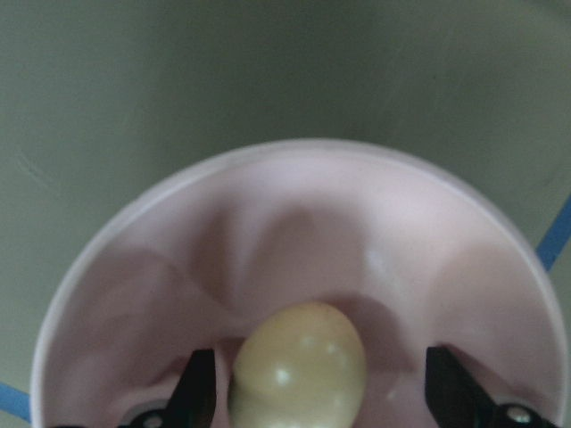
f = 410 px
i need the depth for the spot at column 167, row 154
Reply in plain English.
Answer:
The camera sees the spot at column 167, row 154 at a depth of 14.5 cm.
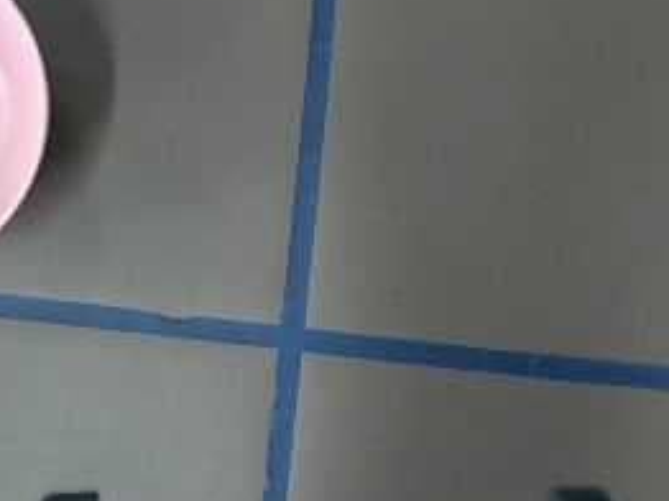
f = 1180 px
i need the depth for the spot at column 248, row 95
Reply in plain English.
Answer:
The camera sees the spot at column 248, row 95 at a depth of 49.1 cm.
